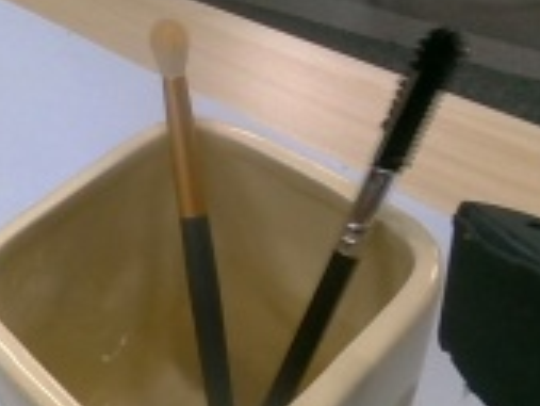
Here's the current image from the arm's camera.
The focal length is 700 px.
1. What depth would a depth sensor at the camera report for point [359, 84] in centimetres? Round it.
41
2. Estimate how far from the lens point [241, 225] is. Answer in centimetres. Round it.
18
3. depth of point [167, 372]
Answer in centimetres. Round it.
24
